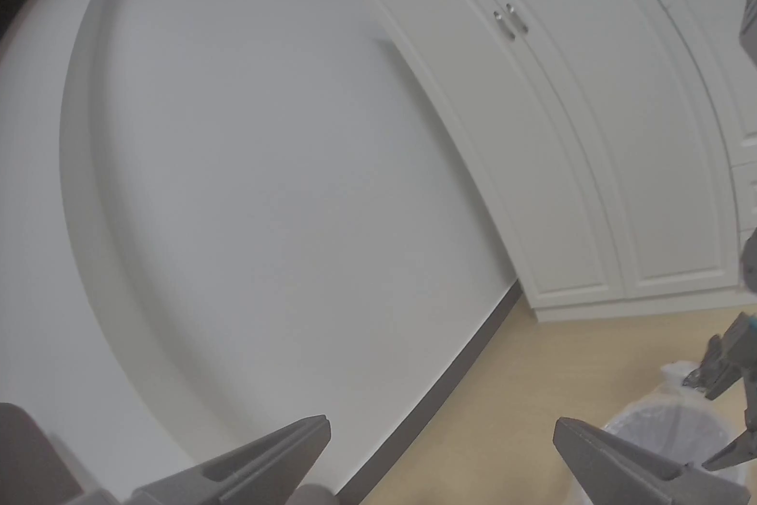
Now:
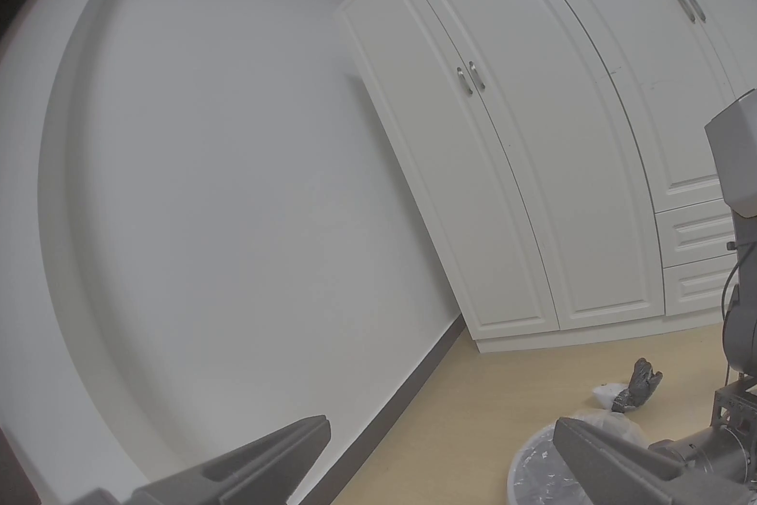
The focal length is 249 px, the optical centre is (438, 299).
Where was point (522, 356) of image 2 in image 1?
[584, 326]
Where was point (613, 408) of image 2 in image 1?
[683, 389]
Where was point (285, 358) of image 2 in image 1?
[338, 331]
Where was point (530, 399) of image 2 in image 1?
[592, 374]
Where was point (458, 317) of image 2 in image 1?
[515, 283]
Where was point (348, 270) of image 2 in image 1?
[398, 238]
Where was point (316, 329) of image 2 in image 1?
[369, 301]
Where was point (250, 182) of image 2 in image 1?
[288, 158]
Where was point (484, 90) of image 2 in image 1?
[527, 32]
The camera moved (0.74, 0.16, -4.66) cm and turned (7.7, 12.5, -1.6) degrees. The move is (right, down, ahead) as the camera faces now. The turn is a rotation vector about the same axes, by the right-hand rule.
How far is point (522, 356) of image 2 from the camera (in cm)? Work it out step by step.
Same point in image 1: (584, 326)
Lens distortion: too large to triangulate
Depth by eye ≈ 102.0 cm
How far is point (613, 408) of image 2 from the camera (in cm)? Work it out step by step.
Same point in image 1: (683, 389)
Lens distortion: too large to triangulate
Depth by eye ≈ 54.9 cm
